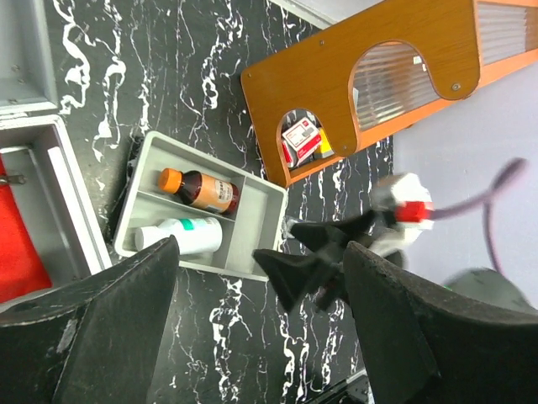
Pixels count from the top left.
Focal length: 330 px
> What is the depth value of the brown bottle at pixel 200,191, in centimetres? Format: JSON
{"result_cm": 40}
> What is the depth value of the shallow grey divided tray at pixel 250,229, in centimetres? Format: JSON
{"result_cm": 51}
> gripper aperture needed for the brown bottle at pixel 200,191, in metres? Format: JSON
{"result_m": 0.04}
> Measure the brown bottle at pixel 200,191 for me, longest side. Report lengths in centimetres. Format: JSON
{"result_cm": 10}
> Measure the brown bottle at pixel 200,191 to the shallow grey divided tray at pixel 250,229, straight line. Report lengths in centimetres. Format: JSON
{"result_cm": 13}
